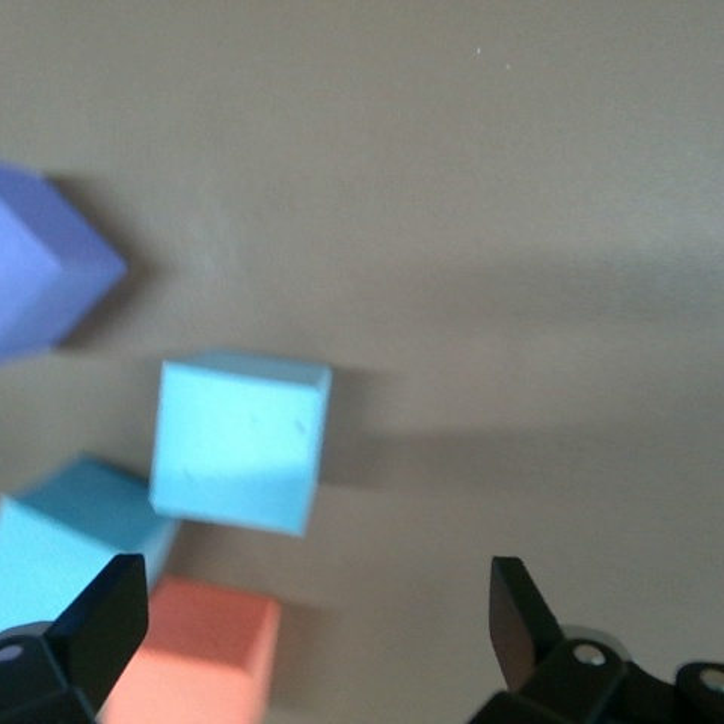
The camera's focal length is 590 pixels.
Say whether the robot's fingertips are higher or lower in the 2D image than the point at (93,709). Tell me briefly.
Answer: The robot's fingertips are higher in the 2D image.
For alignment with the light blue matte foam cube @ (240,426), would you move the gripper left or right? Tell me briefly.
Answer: Hmm, left.
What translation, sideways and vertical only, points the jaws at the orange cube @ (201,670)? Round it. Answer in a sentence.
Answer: Correction is 0.05 m left and 0.07 m down.
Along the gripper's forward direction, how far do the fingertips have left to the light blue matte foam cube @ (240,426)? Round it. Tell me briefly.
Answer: Still 0.07 m.
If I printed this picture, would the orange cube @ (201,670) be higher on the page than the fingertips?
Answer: No.
